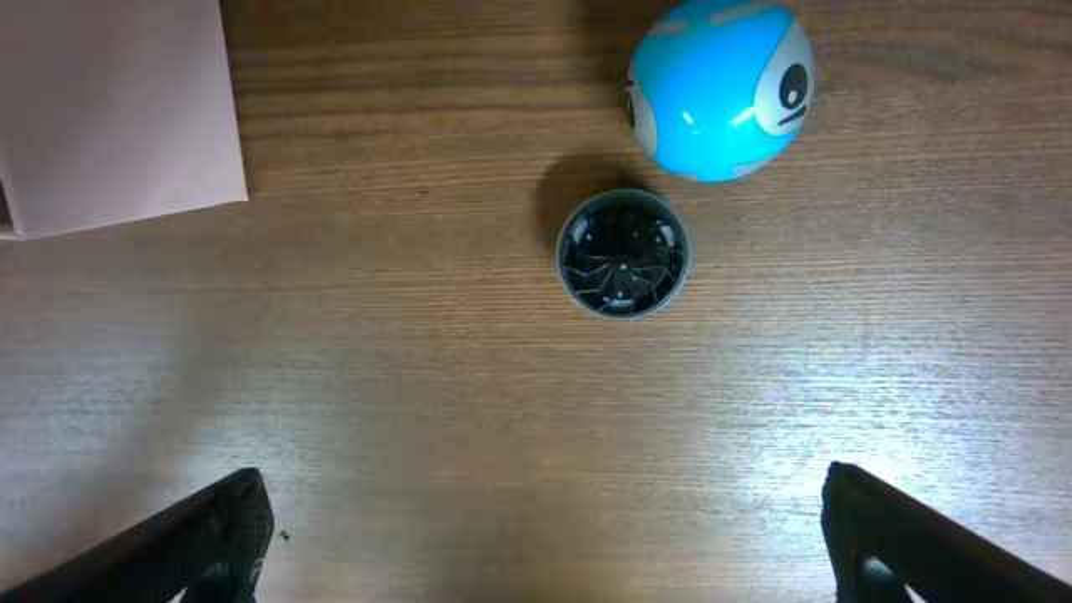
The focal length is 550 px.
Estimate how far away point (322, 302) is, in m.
0.26
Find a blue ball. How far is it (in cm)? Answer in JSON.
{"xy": [721, 86], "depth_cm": 16.2}
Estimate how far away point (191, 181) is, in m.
0.22
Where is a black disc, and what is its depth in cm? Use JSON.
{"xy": [623, 240], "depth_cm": 20.9}
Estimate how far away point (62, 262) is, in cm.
27.2
